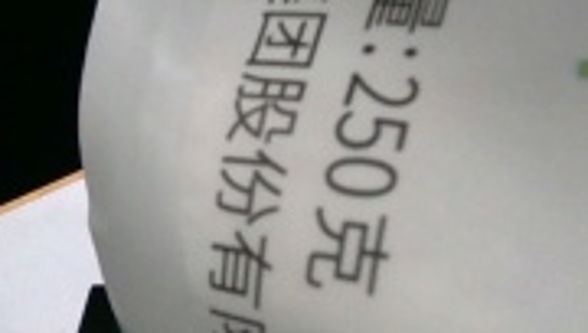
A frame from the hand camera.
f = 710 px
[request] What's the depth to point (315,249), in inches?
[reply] 2.8 inches
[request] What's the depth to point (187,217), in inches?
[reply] 2.9 inches
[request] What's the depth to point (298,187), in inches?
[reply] 2.8 inches
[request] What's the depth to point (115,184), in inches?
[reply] 3.1 inches
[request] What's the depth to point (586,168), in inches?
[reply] 2.7 inches
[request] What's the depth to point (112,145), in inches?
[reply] 3.1 inches
